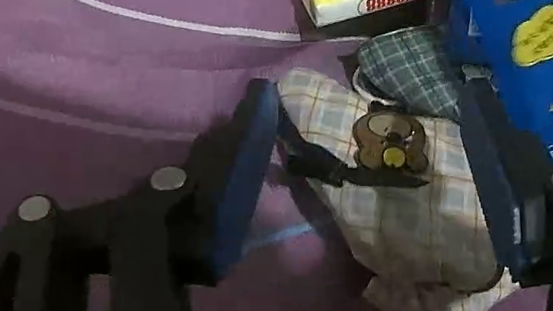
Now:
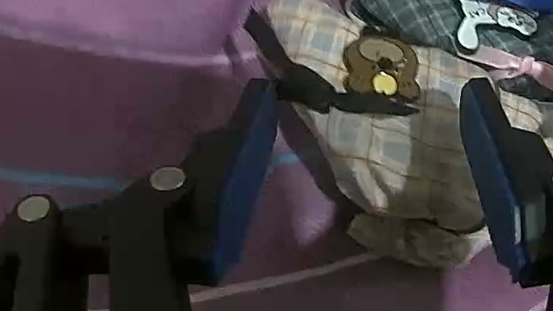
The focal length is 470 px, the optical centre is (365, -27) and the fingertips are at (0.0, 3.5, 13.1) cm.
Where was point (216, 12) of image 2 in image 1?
[227, 91]
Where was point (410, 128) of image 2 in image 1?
[420, 199]
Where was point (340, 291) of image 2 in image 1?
out of view
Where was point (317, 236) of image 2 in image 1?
[334, 301]
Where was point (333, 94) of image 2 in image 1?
[344, 168]
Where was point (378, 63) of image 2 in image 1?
[387, 138]
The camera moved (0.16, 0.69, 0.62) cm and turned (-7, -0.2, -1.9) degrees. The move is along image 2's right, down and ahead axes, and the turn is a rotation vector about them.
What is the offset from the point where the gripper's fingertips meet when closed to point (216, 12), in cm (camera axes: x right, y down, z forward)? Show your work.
Same point in image 1: (227, 91)
Lens distortion: too large to triangulate
Depth ≈ 15.6 cm
Right of the camera ≈ -5.1 cm
Down from the camera ≈ 1.3 cm
Offset = (right, down, depth) - fingertips = (-5.1, 1.3, 15.6) - (0.0, 3.5, 13.1) = (-5.1, -2.2, 2.5) cm
Is that point where the fingertips would close? no
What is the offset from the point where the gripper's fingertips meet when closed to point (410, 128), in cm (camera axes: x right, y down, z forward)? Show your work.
Same point in image 1: (420, 199)
Lens distortion: too large to triangulate
Depth ≈ 12.5 cm
Right of the camera ≈ 1.3 cm
Down from the camera ≈ 4.3 cm
Offset = (right, down, depth) - fingertips = (1.3, 4.3, 12.5) - (0.0, 3.5, 13.1) = (1.3, 0.8, -0.6) cm
Is that point where the fingertips would close? yes
